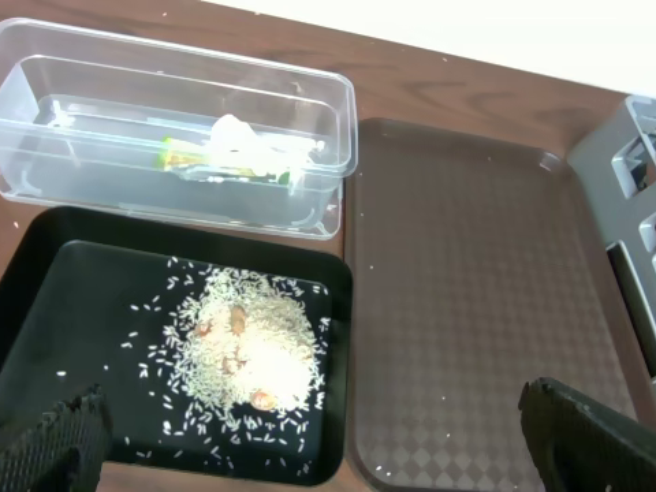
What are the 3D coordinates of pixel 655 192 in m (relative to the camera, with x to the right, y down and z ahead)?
(0.335, -0.055, 0.462)

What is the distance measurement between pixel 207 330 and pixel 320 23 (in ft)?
1.584

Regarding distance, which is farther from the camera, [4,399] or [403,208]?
[403,208]

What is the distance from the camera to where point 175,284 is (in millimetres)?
388

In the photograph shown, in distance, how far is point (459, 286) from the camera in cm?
45.3

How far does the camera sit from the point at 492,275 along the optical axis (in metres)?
0.469

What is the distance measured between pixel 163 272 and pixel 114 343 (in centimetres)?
7.3

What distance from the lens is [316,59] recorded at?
59.8 cm

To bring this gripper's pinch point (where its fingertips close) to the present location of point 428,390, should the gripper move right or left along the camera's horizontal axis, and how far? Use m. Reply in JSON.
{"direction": "right", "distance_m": 0.091}

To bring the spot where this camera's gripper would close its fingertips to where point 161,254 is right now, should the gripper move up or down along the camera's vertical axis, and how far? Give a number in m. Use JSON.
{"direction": "up", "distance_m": 0.026}

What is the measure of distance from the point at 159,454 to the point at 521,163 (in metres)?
0.515

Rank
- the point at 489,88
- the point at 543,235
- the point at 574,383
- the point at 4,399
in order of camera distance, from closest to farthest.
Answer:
the point at 4,399, the point at 574,383, the point at 543,235, the point at 489,88

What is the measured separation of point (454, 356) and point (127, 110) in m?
0.414

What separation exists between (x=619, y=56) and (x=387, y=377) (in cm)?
62.4

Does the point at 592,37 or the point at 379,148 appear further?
the point at 592,37

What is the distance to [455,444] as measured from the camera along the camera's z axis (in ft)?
1.211

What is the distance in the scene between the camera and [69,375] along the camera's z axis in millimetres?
332

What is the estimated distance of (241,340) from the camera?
37.3 centimetres

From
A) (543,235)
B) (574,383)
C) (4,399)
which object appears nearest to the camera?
(4,399)

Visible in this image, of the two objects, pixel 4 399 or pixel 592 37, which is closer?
pixel 4 399

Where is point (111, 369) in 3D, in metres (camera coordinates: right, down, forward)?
(-0.170, 0.097, 0.341)

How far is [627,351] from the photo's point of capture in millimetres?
447

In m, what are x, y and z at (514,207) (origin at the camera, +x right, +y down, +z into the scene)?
(0.218, -0.046, 0.527)

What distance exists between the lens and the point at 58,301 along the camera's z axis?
359mm

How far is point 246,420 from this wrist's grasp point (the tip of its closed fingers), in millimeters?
275

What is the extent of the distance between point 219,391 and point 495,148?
0.438 meters

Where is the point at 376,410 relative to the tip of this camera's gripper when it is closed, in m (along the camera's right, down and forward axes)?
(0.044, 0.103, 0.275)
